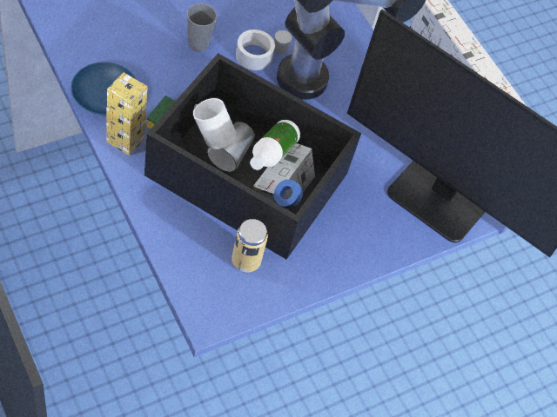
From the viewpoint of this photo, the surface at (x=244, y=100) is 2.57 meters away.
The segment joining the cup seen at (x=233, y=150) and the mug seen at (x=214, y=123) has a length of 0.10 meters.
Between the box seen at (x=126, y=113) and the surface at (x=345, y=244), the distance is 0.60 meters.
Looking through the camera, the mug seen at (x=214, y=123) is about 2.41 meters away.
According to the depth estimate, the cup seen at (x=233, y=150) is 2.48 meters from the camera.
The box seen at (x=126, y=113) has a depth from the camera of 2.39 meters.
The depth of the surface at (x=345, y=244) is 2.48 meters.
